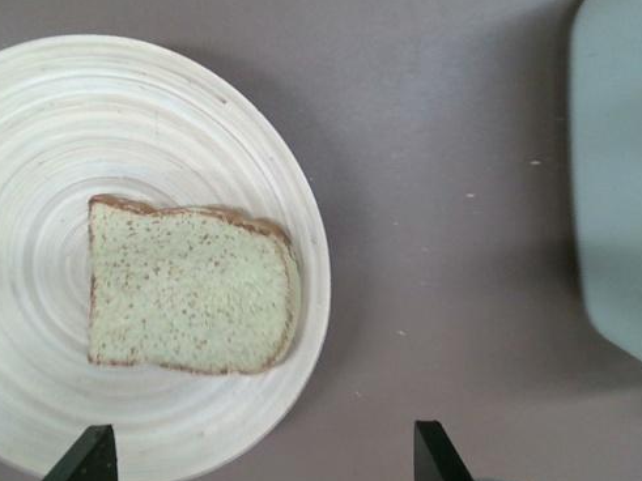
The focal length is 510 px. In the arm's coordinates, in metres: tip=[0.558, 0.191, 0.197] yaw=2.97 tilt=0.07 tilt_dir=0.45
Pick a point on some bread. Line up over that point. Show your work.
Bread: at (198, 285)
Spot straight below the gripper: (293, 303)
Offset right in the picture ~ -0.063 m
Offset up in the picture ~ 0.009 m
Picture right, in the arm's axes = (cos(yaw), sin(yaw)) = (cos(2.97), sin(2.97)) = (-0.985, 0.171)
Picture up, in the arm's axes = (-sin(yaw), cos(yaw)) = (-0.171, -0.985)
Move = offset right * picture right + offset up * picture up = -0.063 * (-0.985, 0.171) + 0.009 * (-0.171, -0.985) = (0.061, -0.020) m
Target = tip + move = (0.558, 0.191) + (0.061, -0.020) = (0.619, 0.171) m
Distance to move = sqrt(0.061**2 + (-0.020)**2) = 0.064 m
Lined up before moving (within 0.02 m)? 0.064 >= 0.02, so no
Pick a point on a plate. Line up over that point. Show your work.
Plate: at (55, 122)
Spot straight below the gripper: (293, 303)
Offset right in the picture ~ -0.155 m
Offset up in the picture ~ 0.116 m
Picture right, in the arm's axes = (cos(yaw), sin(yaw)) = (cos(2.97), sin(2.97)) = (-0.985, 0.171)
Picture up, in the arm's axes = (-sin(yaw), cos(yaw)) = (-0.171, -0.985)
Move = offset right * picture right + offset up * picture up = -0.155 * (-0.985, 0.171) + 0.116 * (-0.171, -0.985) = (0.133, -0.141) m
Target = tip + move = (0.558, 0.191) + (0.133, -0.141) = (0.691, 0.050) m
Distance to move = sqrt(0.133**2 + (-0.141)**2) = 0.194 m
Lined up before moving (within 0.02 m)? 0.194 >= 0.02, so no
